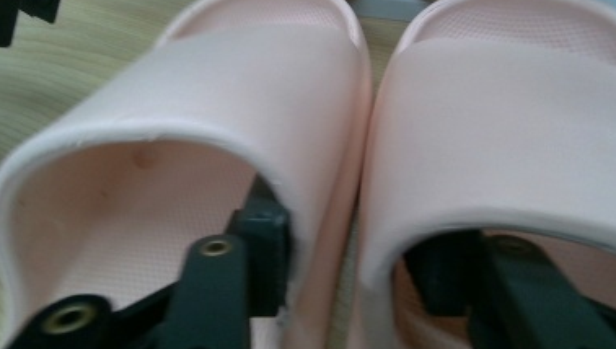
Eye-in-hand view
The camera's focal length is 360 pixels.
**Question:** What's the front-to-back distance from the spot at (193, 281) to the spot at (22, 85), relative to the camera, in cm? Use a full sentence.
**Answer:** From the viewpoint, the spot at (22, 85) is farther than the spot at (193, 281) by approximately 17.1 cm.

**Question:** Camera distance of the spot at (506, 256), in cm? Tell me briefly.
**Answer:** The spot at (506, 256) is at a depth of 6.5 cm.

**Question:** What's the z-distance of the spot at (357, 10) from the camera, in cm? Use a full sentence.
**Answer:** From the viewpoint of this photo, the spot at (357, 10) is 19.7 cm away.

**Question:** How far away from the viewer does the spot at (83, 25) sit, in cm? Use a full sentence.
**Answer:** The camera is separated from the spot at (83, 25) by 25.1 cm.

**Question:** Ranking the spot at (69, 79) and the spot at (132, 286) by distance from the camera, which comes out farther? Use a full sentence.
**Answer:** Out of the spot at (69, 79) and the spot at (132, 286), the one further from the camera is the spot at (69, 79).

**Question:** how far the spot at (357, 10) from the spot at (83, 25)
(in cm) Use a full sentence.
**Answer:** The spot at (357, 10) and the spot at (83, 25) are 19.5 cm apart.

